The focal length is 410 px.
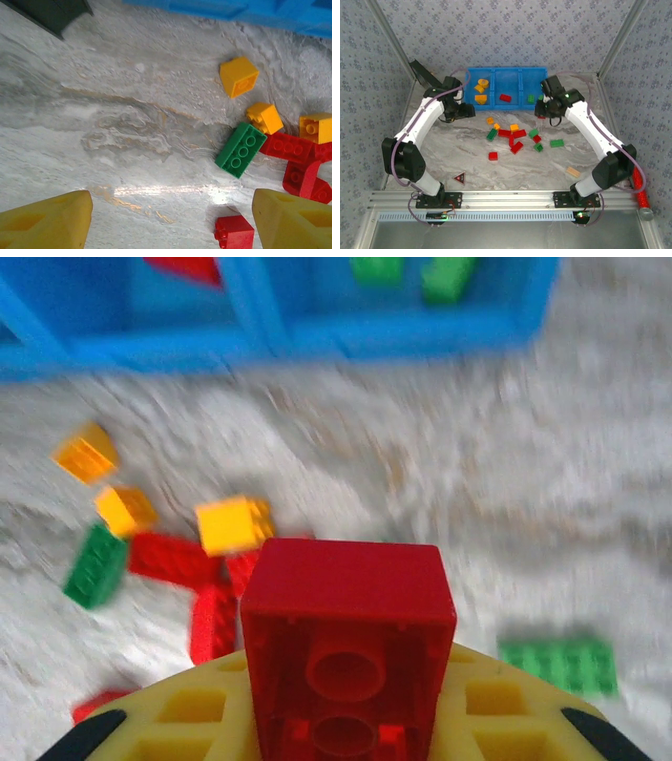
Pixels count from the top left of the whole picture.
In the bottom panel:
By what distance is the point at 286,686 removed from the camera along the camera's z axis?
63 millimetres

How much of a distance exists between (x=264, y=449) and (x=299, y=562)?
9.95 inches

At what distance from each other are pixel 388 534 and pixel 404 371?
0.114 meters

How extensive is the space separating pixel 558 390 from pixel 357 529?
16.2 centimetres

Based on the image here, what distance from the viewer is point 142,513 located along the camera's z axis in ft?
1.012

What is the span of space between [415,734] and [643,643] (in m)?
0.276

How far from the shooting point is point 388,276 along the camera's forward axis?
0.271m

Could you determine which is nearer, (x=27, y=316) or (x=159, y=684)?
(x=159, y=684)

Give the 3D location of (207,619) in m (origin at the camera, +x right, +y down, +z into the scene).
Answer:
(-0.090, 0.075, 0.282)

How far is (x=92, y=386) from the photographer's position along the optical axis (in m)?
0.335

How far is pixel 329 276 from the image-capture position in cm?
29.1

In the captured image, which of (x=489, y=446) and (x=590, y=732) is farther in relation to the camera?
(x=489, y=446)

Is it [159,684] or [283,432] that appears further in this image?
[283,432]

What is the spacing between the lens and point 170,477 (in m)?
0.322

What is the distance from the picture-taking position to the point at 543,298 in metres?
0.200

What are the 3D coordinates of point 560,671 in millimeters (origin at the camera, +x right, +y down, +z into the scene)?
(136, 100, 249)

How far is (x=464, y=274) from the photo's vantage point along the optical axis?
9.69 inches
